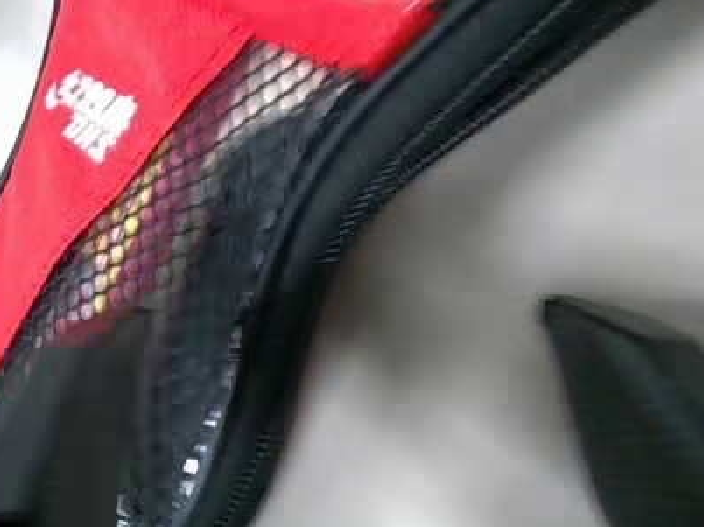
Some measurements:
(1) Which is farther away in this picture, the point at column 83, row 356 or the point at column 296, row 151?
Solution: point at column 296, row 151
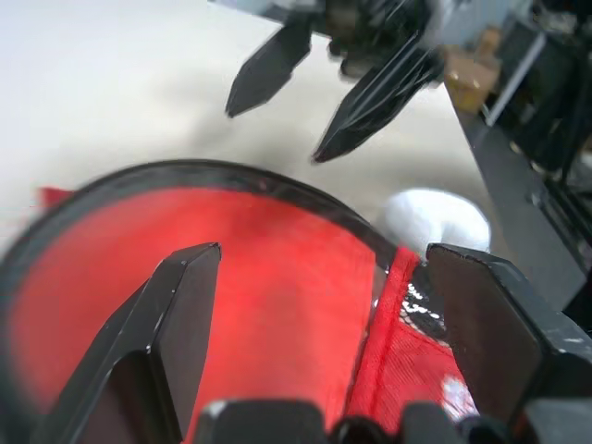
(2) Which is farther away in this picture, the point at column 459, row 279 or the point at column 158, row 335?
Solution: point at column 459, row 279
